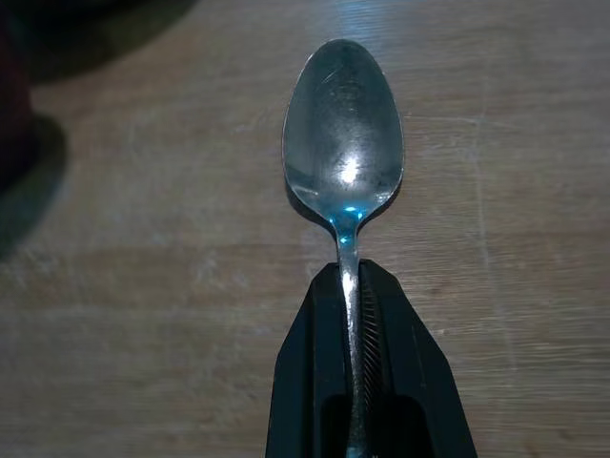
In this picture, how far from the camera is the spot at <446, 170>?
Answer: The spot at <446, 170> lies at roughly 0.118 m from the camera.
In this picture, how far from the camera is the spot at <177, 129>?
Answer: The spot at <177, 129> lies at roughly 0.135 m from the camera.
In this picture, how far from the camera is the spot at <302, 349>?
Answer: The spot at <302, 349> lies at roughly 0.071 m from the camera.
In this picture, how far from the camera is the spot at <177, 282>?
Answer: The spot at <177, 282> lies at roughly 0.112 m from the camera.
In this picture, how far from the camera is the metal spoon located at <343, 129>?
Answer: The metal spoon located at <343, 129> lies at roughly 0.119 m from the camera.
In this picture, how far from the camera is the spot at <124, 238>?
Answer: The spot at <124, 238> lies at roughly 0.120 m from the camera.
